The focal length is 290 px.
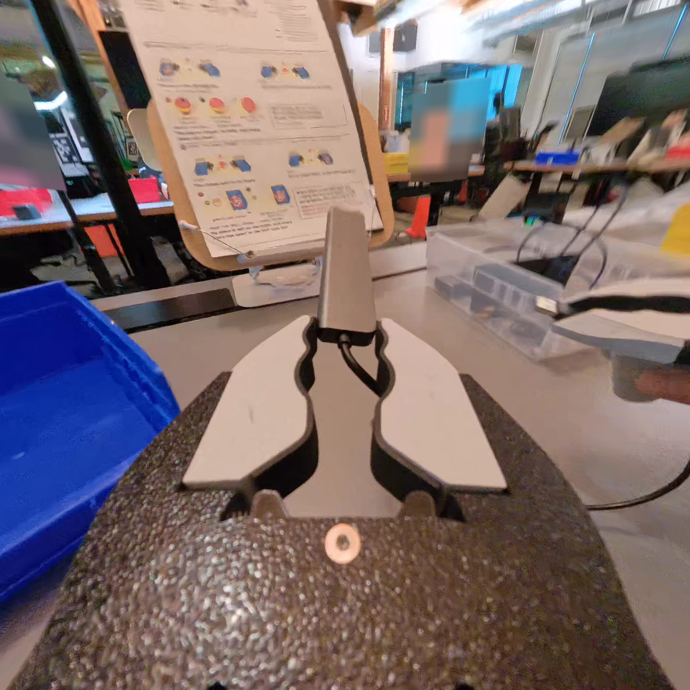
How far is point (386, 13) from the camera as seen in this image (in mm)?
4602

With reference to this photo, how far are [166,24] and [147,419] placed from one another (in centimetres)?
50.1

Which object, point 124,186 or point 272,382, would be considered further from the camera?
point 124,186

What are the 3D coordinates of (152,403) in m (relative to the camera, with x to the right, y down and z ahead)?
(-0.163, 0.049, 0.245)

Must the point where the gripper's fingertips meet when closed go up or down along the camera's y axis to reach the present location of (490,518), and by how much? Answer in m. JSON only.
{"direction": "down", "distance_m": 0.044}

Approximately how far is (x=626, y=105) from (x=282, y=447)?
25.226 ft

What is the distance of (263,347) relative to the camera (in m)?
0.104

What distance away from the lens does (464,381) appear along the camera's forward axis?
90 millimetres

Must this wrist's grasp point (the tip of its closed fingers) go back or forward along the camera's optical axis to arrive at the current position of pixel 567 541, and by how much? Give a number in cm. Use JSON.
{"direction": "back", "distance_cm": 9.0}

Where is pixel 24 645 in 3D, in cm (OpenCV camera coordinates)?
(-17.9, 16.8, 16.2)

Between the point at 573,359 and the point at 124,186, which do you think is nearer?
the point at 573,359

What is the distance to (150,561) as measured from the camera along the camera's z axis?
0.164 feet

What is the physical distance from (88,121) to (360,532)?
884 millimetres

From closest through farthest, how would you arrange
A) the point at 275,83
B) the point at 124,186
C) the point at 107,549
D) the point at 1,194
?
the point at 107,549 < the point at 275,83 < the point at 124,186 < the point at 1,194

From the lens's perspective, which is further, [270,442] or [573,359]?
[573,359]

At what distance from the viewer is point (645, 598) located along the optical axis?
0.173m

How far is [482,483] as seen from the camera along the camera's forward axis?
62mm

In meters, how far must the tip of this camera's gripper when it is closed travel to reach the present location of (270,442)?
0.082

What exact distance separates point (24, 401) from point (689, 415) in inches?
27.39

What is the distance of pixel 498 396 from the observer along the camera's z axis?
0.315 m

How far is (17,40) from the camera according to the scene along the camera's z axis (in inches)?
167.02

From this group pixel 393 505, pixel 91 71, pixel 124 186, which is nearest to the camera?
pixel 393 505

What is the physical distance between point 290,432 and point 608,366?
435mm

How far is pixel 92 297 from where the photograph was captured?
2146 mm

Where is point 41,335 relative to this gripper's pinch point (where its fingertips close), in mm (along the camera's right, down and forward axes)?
(-359, 0, 200)

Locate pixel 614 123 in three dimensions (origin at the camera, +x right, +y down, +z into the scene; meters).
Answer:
(4.593, -3.773, 4.930)

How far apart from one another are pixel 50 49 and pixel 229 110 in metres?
0.441
